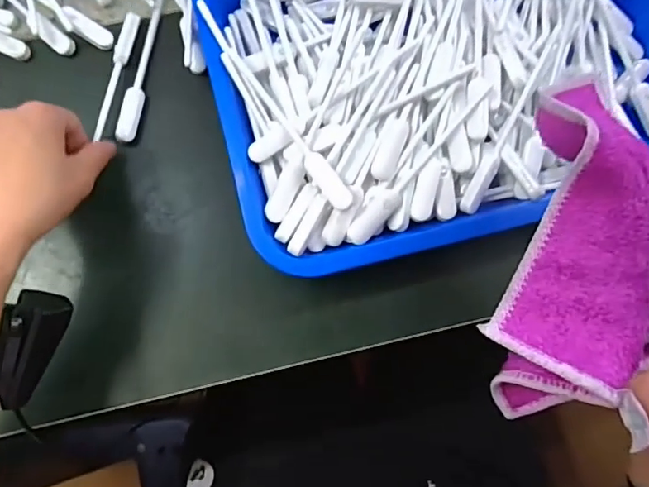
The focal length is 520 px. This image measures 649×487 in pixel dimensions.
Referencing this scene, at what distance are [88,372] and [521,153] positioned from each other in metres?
0.364

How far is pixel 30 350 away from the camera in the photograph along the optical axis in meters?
0.312

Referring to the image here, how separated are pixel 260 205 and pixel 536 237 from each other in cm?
17.9

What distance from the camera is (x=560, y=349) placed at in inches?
10.19

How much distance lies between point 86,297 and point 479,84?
1.099 ft

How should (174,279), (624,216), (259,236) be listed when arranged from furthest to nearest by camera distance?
1. (174,279)
2. (259,236)
3. (624,216)

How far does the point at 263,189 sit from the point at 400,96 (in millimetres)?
119

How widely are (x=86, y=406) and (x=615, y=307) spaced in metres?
0.362

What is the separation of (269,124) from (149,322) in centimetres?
17.2

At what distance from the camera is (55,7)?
15.17 inches

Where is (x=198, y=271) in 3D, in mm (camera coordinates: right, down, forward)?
(-97, 20, 390)

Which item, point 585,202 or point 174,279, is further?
point 174,279

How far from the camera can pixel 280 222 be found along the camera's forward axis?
0.360m

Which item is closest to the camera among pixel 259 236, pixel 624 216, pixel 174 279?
pixel 624 216

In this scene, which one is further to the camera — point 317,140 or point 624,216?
point 317,140

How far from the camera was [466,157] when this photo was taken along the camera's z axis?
14.45 inches

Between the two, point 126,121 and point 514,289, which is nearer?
point 514,289

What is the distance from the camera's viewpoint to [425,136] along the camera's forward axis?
1.220 feet

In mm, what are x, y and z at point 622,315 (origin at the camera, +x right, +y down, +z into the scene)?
(139, 33, 254)

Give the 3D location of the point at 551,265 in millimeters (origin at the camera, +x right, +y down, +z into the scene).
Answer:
(114, 10, 270)

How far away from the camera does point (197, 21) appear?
37.4 centimetres

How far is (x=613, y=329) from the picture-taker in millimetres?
254

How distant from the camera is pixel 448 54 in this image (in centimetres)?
37.4
